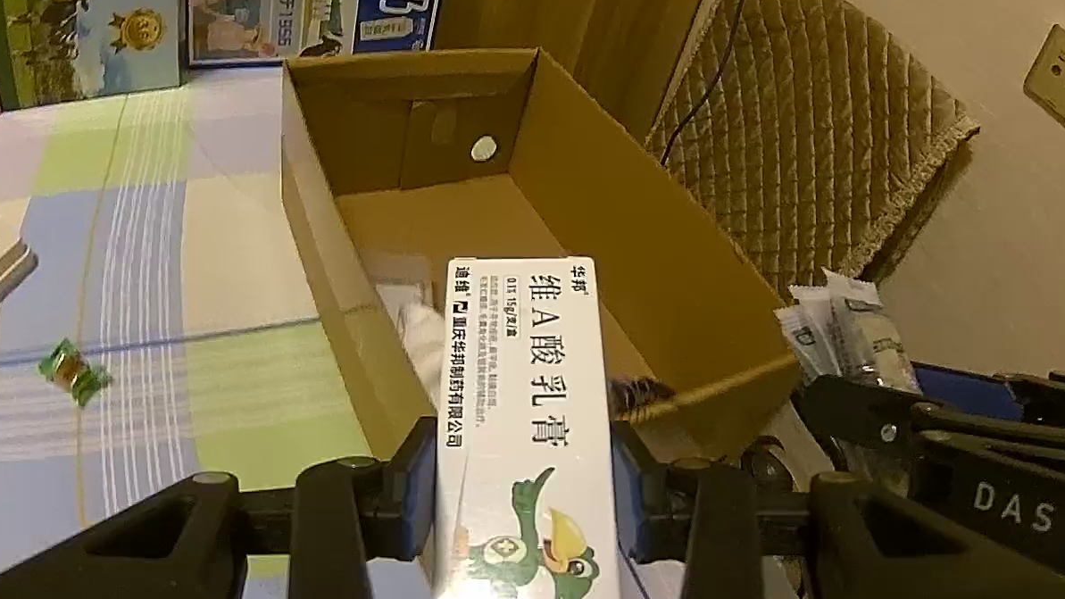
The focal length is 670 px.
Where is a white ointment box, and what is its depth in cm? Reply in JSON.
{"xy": [523, 412], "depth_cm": 14.3}
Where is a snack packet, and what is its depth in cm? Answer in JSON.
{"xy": [847, 332], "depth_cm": 19.9}
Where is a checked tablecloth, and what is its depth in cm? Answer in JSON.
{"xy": [99, 207], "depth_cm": 45.8}
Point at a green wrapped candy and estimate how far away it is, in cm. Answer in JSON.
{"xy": [72, 372], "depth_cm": 34.2}
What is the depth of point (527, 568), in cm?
12.0
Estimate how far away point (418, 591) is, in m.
0.315
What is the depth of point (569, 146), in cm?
51.6
